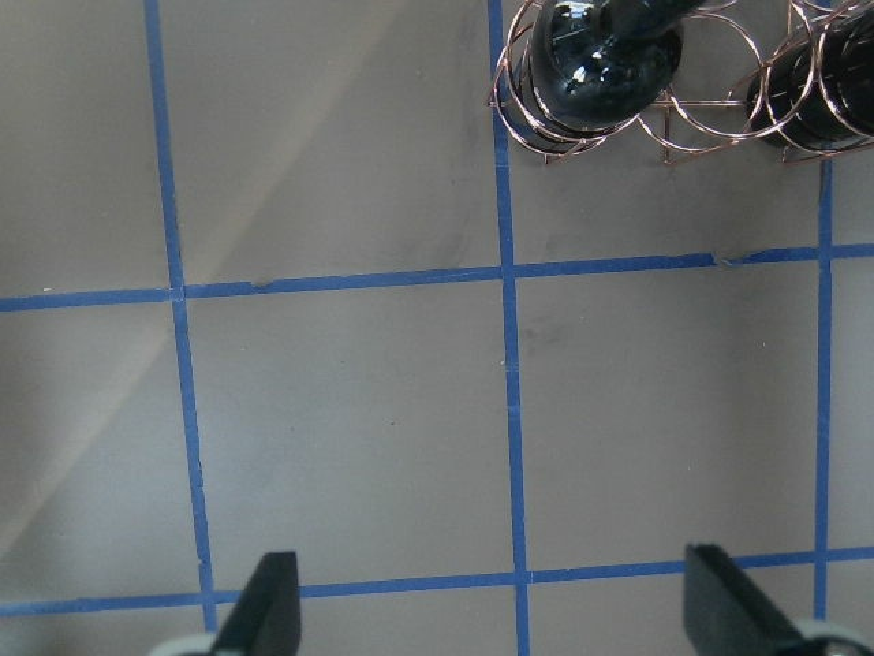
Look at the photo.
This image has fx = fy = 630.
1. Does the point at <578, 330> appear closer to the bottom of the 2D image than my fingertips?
No.
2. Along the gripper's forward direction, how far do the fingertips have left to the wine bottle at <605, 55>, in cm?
~13.5 centimetres.
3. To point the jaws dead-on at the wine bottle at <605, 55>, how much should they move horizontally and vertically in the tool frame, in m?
Right 0.061 metres and up 0.168 metres.
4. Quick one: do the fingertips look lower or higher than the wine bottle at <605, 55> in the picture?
Lower.
